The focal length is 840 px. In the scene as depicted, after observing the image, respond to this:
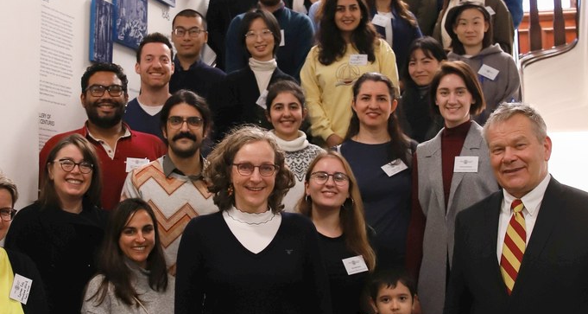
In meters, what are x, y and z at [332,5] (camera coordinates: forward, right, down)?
(4.44, 0.21, -0.80)

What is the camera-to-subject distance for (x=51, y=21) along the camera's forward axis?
4.21 meters

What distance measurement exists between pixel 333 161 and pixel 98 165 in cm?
91

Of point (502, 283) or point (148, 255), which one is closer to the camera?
point (502, 283)

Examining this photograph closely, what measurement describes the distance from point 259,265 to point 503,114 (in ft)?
2.78

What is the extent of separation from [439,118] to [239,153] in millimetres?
1603

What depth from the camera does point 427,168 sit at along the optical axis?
136 inches

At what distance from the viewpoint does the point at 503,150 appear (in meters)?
2.21

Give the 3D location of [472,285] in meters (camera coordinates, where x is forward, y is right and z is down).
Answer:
(2.29, 0.48, 0.34)

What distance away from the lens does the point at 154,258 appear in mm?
3054

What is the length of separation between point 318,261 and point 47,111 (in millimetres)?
2020

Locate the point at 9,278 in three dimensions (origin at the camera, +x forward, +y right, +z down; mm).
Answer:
(2797, -957, 407)

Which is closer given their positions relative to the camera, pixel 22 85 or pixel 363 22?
pixel 22 85

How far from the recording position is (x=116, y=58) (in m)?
4.96

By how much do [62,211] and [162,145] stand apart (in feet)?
2.86

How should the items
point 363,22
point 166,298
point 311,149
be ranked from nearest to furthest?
point 166,298, point 311,149, point 363,22

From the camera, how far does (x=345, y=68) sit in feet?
14.2

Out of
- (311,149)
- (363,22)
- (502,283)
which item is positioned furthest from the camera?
(363,22)

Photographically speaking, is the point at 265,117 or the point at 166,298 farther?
the point at 265,117

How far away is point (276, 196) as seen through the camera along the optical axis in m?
2.73

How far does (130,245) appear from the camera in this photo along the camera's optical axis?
2.98m

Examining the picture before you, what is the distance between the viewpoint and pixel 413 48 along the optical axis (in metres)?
4.34

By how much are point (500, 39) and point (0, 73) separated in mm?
2940
